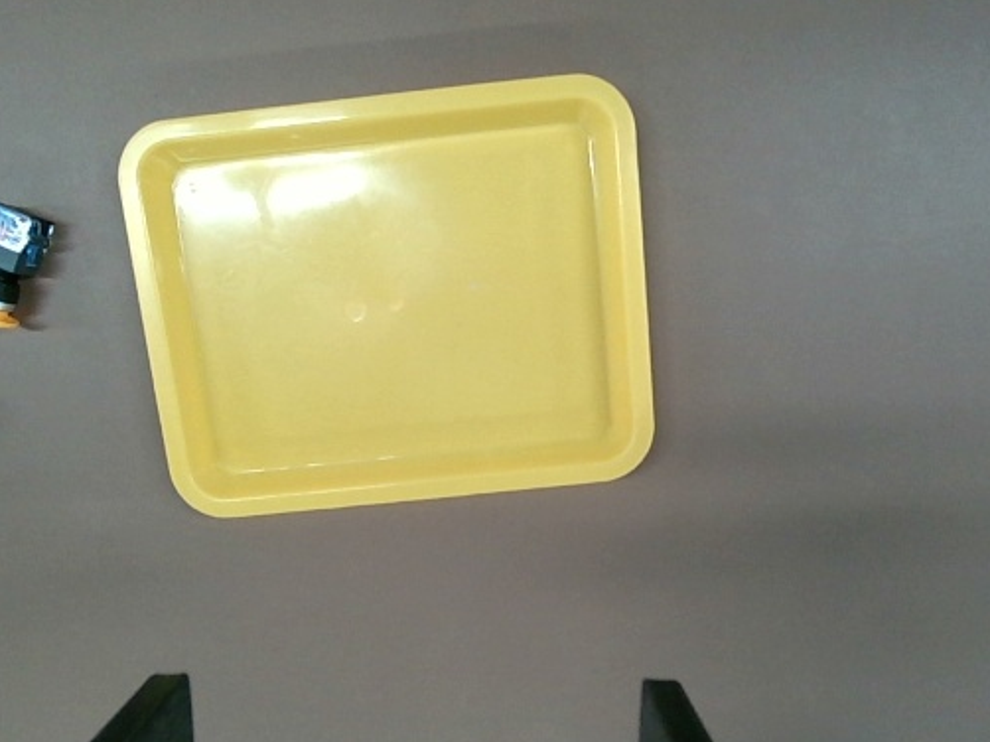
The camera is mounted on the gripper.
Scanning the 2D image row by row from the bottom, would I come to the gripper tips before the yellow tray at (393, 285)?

yes

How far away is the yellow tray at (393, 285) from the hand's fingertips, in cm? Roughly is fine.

about 40cm

